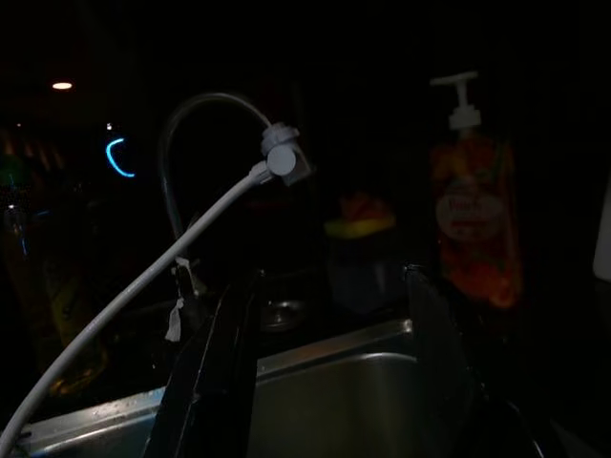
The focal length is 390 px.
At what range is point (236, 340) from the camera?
0.074 m

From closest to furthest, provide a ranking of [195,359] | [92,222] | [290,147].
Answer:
[195,359]
[290,147]
[92,222]

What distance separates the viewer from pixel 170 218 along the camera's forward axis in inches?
18.30

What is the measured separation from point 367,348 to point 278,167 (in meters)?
0.258

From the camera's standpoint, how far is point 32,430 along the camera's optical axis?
0.416 m

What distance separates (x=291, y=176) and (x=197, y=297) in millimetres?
188

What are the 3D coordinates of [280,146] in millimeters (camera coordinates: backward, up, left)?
(-374, 71, 23)

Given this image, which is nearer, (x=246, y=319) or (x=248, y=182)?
(x=246, y=319)

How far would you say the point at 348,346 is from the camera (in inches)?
19.04

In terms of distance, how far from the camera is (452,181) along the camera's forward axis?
45.0 cm

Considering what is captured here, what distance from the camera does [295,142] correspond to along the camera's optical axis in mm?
390

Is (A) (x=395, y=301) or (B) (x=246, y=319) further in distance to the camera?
(A) (x=395, y=301)

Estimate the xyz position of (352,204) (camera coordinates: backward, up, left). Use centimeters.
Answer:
(-50.2, 2.0, -6.3)

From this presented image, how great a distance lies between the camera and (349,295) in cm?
52.9

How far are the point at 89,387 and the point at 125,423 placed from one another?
0.070 m

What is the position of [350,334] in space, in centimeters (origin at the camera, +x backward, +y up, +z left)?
(-49.6, -14.6, -6.0)

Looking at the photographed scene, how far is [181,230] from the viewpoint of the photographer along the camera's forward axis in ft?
1.547

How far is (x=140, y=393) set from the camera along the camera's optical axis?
0.445m

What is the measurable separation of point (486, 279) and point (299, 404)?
26.5cm

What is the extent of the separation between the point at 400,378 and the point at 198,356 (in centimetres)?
42.6

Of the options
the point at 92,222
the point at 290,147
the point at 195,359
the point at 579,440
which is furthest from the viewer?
the point at 92,222

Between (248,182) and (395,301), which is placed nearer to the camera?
(248,182)

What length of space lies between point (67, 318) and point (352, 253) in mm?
350
